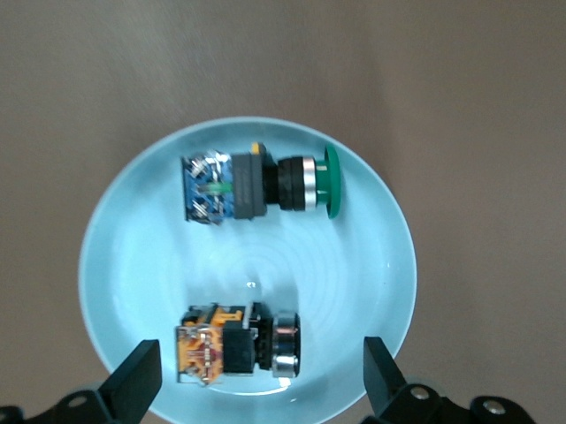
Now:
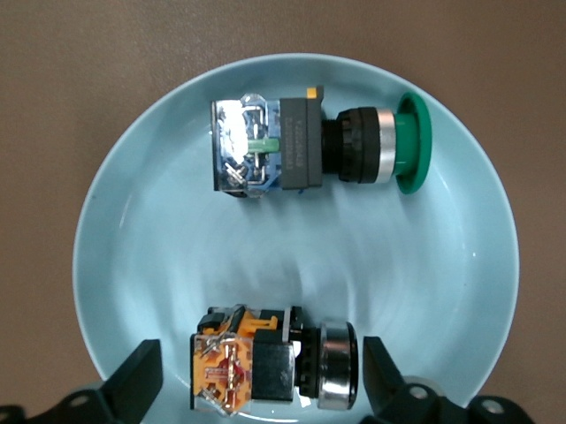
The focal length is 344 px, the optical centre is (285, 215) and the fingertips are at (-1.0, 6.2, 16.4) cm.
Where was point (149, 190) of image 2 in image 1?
[140, 218]
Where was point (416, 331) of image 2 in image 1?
[349, 319]
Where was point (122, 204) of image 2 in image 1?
[118, 231]
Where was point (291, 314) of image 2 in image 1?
[252, 309]
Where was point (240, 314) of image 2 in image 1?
[213, 309]
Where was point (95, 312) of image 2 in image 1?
[99, 314]
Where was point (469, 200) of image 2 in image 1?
[383, 221]
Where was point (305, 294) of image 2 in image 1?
[264, 293]
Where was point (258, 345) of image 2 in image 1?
[226, 332]
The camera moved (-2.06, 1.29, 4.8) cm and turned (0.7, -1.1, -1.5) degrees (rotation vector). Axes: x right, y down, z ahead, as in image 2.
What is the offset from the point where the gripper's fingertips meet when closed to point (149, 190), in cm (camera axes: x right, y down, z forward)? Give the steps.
Same point in image 1: (140, 218)
Lens distortion: small
Without the rotation = (140, 218) rotated by (-0.7, 1.1, 1.5) degrees = (148, 218)
Parallax in y = 218 - 190 = 28 px
Pixels from centre = 218 - 215 = 3 px
Depth = (focal length * move down - pixels from centre * move ahead) / parallax = (344 * 1.29 - 3 * 4.8) / 28 = (443.76 - 14.4) / 28 = 429.36 / 28 = 15.3 cm
Right of the camera = (x - centre x) * depth / focal length = (149 - 285) * 15.3 / 344 = -6.0 cm
Down from the camera = (y - centre y) * depth / focal length = (190 - 215) * 15.3 / 344 = -1.1 cm
Offset = (right, down, depth) - fingertips = (-6.0, -1.1, 15.3) - (-1.0, 6.2, 16.4) = (-5.0, -7.3, -1.1) cm
Would closing now pinch that exact spot? no
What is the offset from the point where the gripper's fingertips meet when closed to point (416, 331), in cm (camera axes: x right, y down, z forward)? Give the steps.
Same point in image 1: (349, 319)
Lens distortion: small
Without the rotation = (349, 319) rotated by (-0.7, 1.1, 1.5) degrees = (353, 326)
Parallax in x = 353 - 416 = -63 px
Pixels from centre = 353 - 285 = 68 px
Depth = (focal length * move right - pixels from centre * move ahead) / parallax = (344 * (-2.06) - 68 * 4.8) / (-63) = (-708.64 - 326.4) / (-63) = -1035.04 / (-63) = 16.4 cm
Right of the camera = (x - centre x) * depth / focal length = (416 - 285) * 16.4 / 344 = 6.2 cm
Down from the camera = (y - centre y) * depth / focal length = (331 - 215) * 16.4 / 344 = 5.5 cm
Offset = (right, down, depth) - fingertips = (6.2, 5.5, 16.4) - (-1.0, 6.2, 16.4) = (7.2, -0.7, 0.0) cm
Would closing now pinch that exact spot? no
